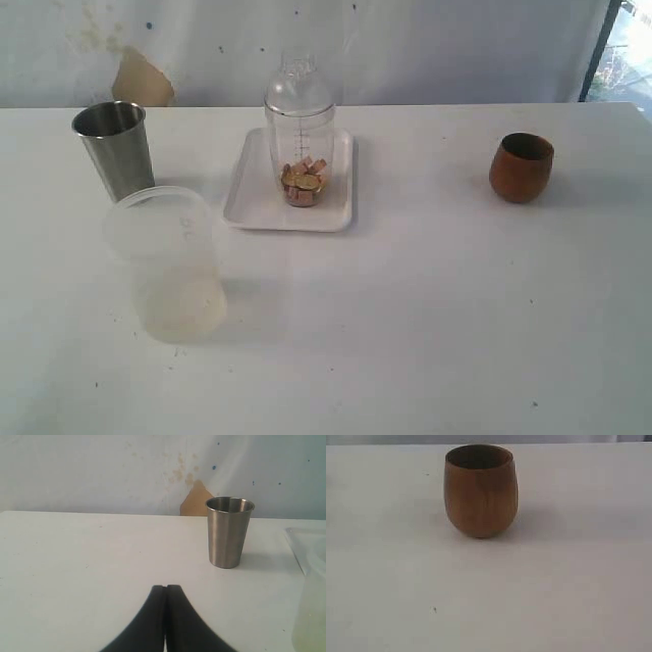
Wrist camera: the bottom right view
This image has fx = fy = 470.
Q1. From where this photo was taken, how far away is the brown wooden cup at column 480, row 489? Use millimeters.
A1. About 445 mm.

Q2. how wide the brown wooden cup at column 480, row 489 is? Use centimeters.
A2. About 7.4 cm.

